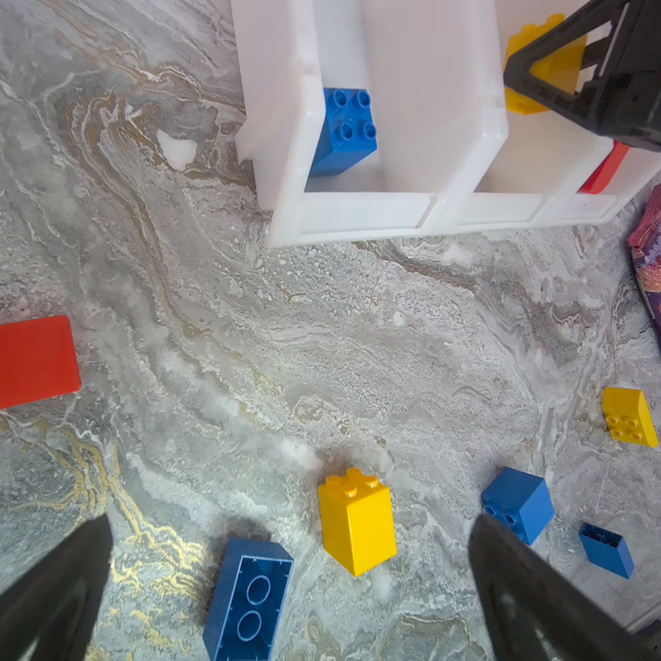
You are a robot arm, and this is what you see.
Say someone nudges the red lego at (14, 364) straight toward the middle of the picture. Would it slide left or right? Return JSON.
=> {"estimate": "right"}
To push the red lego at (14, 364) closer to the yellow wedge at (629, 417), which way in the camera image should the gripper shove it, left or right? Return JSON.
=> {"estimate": "right"}
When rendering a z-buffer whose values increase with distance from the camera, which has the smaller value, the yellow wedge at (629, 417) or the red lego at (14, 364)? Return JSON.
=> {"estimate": "the red lego"}
